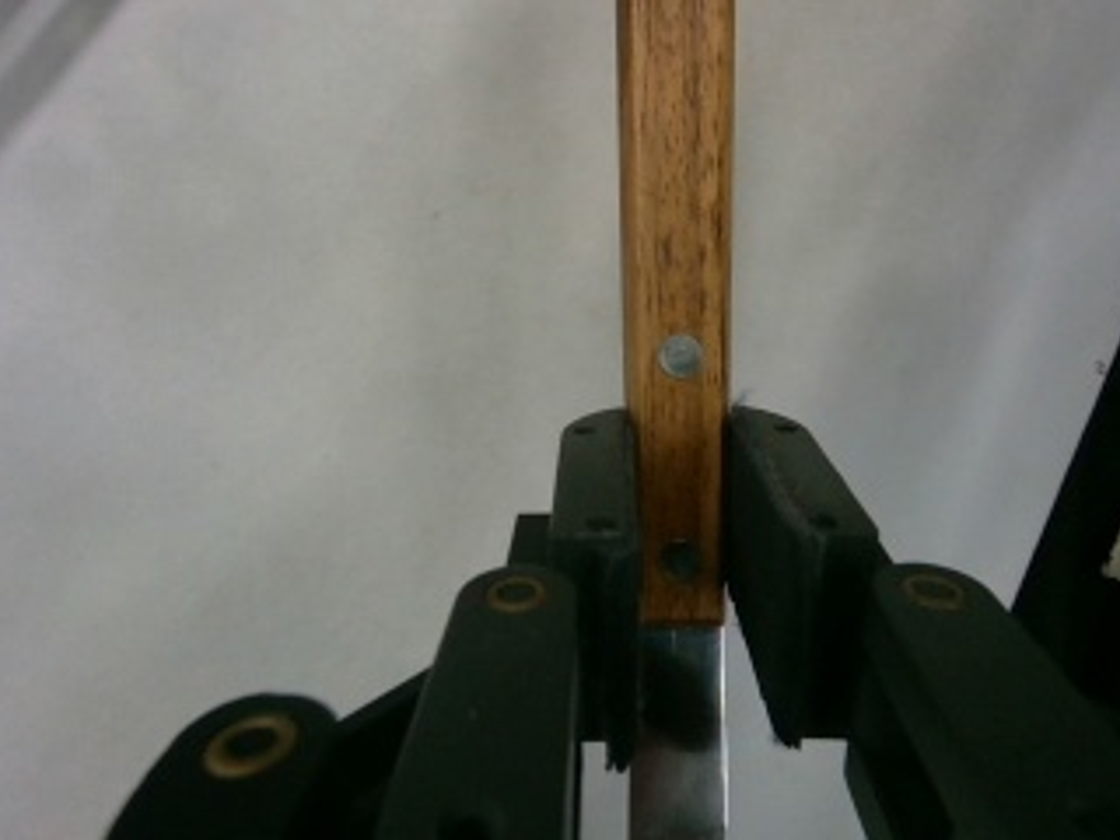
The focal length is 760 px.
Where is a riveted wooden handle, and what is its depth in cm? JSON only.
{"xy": [691, 40], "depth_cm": 8.5}
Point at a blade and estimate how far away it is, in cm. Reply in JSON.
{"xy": [680, 768], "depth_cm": 9.1}
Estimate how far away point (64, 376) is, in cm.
13.4
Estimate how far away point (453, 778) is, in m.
0.048
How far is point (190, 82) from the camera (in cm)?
14.5
